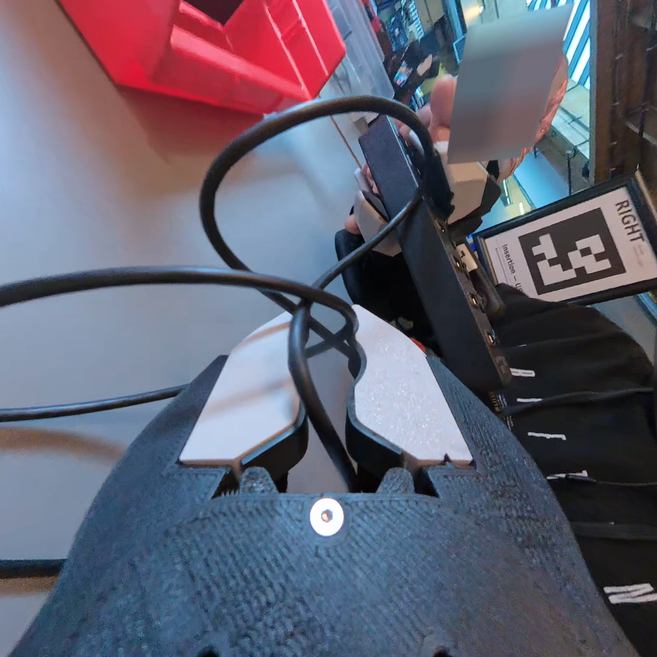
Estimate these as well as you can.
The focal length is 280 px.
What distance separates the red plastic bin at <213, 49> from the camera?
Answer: 17.5 cm
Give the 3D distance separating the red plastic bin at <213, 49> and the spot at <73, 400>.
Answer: 21.7 cm
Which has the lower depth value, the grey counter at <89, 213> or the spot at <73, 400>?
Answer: the spot at <73, 400>
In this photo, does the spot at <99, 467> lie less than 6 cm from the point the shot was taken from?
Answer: no
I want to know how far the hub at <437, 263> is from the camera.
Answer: 15.2 cm
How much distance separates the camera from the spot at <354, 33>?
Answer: 51.9 cm
